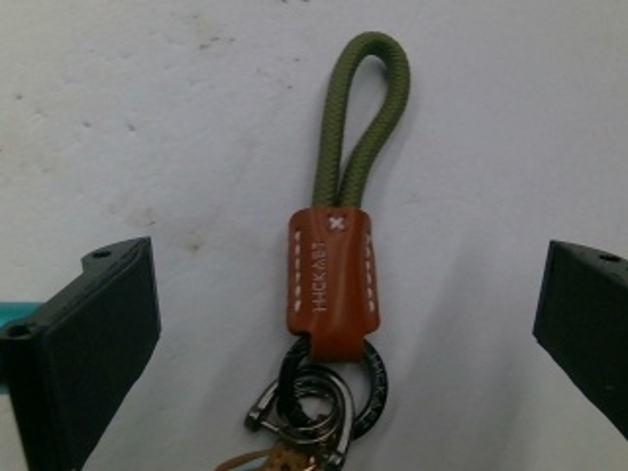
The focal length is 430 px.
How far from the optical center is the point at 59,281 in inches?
4.64

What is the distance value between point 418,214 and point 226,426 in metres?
0.081

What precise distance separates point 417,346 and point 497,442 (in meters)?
0.031

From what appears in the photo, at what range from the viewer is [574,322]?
0.083 m

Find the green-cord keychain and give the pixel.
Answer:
(334, 285)

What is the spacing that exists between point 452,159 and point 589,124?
0.051m

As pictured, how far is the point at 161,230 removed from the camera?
124 mm

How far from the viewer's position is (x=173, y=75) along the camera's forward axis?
141 millimetres

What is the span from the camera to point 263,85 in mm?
142

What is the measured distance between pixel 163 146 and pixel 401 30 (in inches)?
3.66

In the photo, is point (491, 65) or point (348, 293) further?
point (491, 65)

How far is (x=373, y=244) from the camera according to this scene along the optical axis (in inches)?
4.99

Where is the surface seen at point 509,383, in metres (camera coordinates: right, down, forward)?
(0.053, 0.040, 0.117)

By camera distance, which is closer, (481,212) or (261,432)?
(261,432)

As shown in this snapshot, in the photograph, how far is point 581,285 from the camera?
81mm

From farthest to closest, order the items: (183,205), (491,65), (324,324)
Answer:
1. (491,65)
2. (183,205)
3. (324,324)

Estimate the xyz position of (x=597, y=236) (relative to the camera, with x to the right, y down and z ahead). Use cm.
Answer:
(8.7, 0.0, 13.1)

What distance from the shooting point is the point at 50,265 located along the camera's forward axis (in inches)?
4.68
